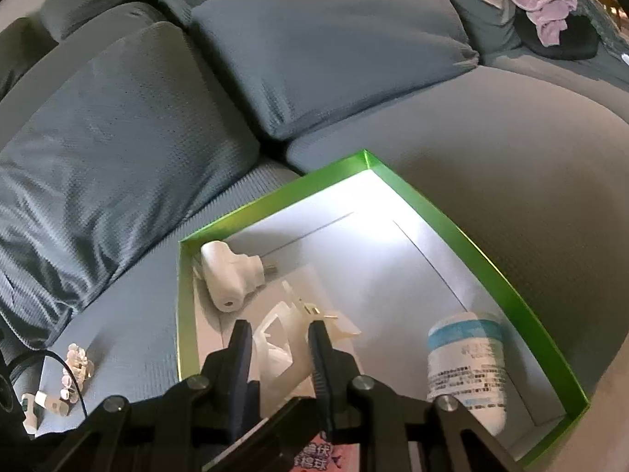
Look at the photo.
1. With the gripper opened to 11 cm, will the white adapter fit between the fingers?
yes
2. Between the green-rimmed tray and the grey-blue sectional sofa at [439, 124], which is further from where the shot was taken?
grey-blue sectional sofa
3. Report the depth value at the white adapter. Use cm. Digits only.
23.9
